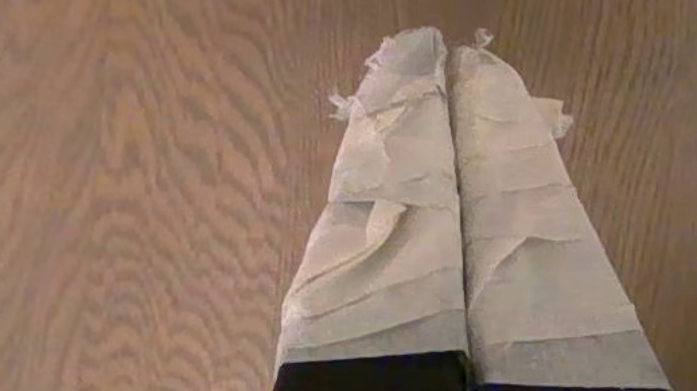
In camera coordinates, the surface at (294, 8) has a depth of 582 millimetres.
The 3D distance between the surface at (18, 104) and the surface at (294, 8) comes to 200 millimetres.
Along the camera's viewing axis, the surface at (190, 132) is 595 millimetres out.
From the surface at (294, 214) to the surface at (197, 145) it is 80 millimetres.
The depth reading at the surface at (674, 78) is 576 millimetres.
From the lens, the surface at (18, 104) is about 599 millimetres away.
